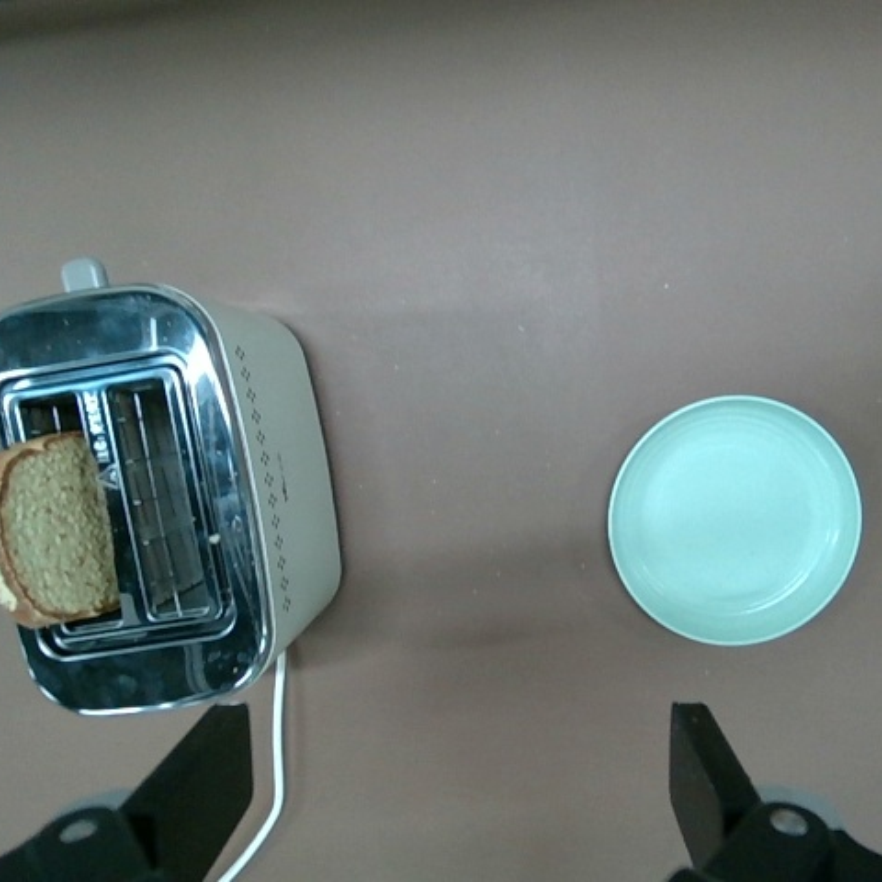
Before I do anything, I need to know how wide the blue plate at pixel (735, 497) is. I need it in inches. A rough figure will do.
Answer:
Around 8 inches across.
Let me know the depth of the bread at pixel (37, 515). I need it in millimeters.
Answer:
That's 385 millimeters.
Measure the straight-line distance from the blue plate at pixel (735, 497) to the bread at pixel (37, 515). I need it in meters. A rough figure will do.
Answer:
About 0.48 meters.
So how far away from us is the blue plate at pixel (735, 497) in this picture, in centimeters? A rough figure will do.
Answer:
It's roughly 57 centimeters from the lens.
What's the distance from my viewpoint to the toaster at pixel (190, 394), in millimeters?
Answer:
Depth: 404 millimeters.
